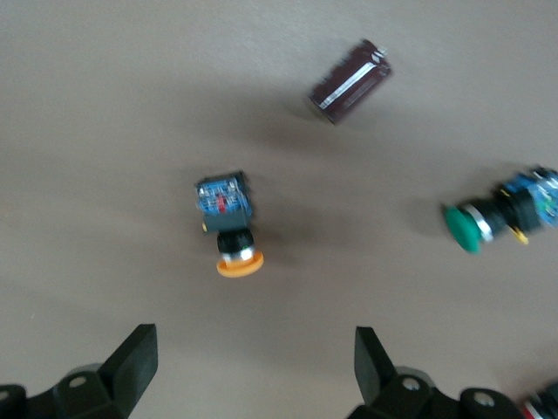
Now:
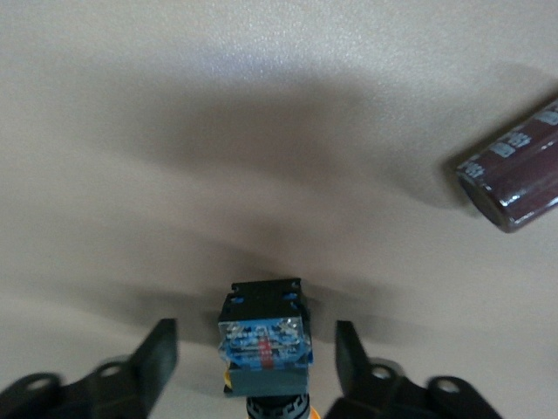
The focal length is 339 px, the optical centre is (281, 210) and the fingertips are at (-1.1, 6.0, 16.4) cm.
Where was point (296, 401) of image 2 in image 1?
[243, 232]
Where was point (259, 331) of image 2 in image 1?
[216, 191]
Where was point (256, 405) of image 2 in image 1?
[220, 238]
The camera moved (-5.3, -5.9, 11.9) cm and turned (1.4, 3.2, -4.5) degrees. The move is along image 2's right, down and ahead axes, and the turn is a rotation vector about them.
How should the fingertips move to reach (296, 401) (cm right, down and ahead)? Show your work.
Match in image 1: (243, 232)
Lens distortion: small
Corrected for the turn = (243, 232) rotated by (-1.4, -3.2, 4.5) degrees = (222, 237)
Disparity in y = 237 - 401 = -164 px
Pixels from centre = 237 - 210 = 27 px
Depth = (focal length × move down - pixels from centre × move ahead) / disparity = (339 × (-5.9) - 27 × 11.9) / (-164) = (-2000.1 - 321.3) / (-164) = -2321.4 / (-164) = 14.2 cm
Right of the camera = (x - centre x) × depth / focal length = (296 - 281) × 14.2 / 339 = 0.6 cm
Down from the camera = (y - centre y) × depth / focal length = (401 - 210) × 14.2 / 339 = 8.0 cm
Offset = (right, down, depth) - fingertips = (0.6, 8.0, 14.2) - (-1.1, 6.0, 16.4) = (1.7, 2.0, -2.2) cm
Is that point where the fingertips would close? maybe
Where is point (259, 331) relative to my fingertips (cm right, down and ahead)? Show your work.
Match in image 1: (216, 191)
Lens distortion: small
Corrected for the turn = (216, 191) rotated by (-1.4, -3.2, 4.5) degrees = (198, 193)
Disparity in y = 193 - 331 = -138 px
Pixels from centre = 193 - 210 = -17 px
Depth = (focal length × move down - pixels from centre × move ahead) / disparity = (339 × (-5.9) - (-17) × 11.9) / (-138) = (-2000.1 - (-202.3)) / (-138) = -1797.8 / (-138) = 13.0 cm
Right of the camera = (x - centre x) × depth / focal length = (259 - 281) × 13.0 / 339 = -0.8 cm
Down from the camera = (y - centre y) × depth / focal length = (331 - 210) × 13.0 / 339 = 4.6 cm
Offset = (right, down, depth) - fingertips = (-0.8, 4.6, 13.0) - (-1.1, 6.0, 16.4) = (0.3, -1.4, -3.4) cm
Is that point where the fingertips would close? maybe
